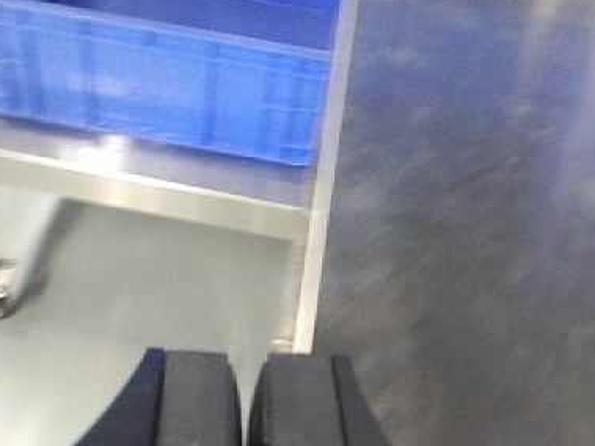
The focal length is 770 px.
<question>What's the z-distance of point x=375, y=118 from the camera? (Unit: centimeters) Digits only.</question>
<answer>37.1</answer>
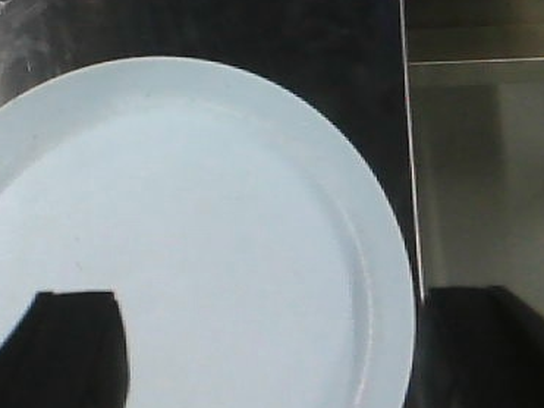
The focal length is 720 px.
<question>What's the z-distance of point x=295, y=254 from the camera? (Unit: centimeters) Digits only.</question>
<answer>26.7</answer>
